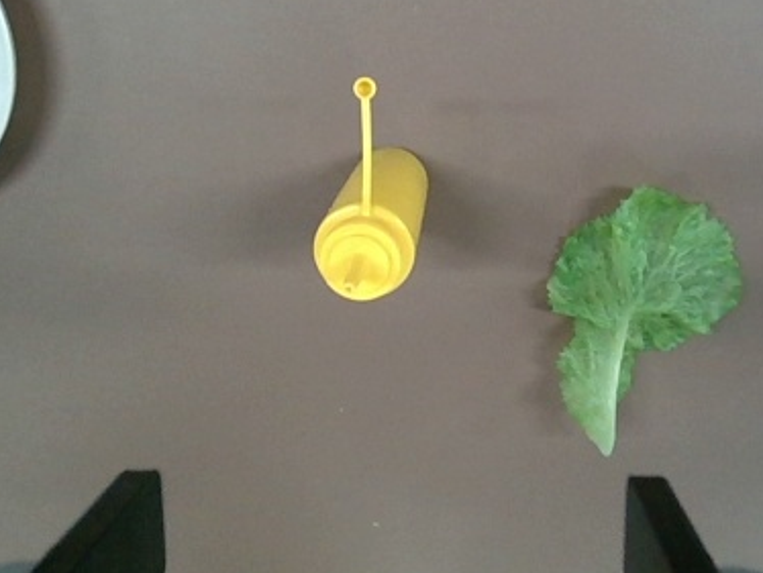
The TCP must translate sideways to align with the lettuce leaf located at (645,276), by 14 cm to the right.
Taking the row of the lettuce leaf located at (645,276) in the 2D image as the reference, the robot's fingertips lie below it.
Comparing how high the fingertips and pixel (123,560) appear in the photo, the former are higher.
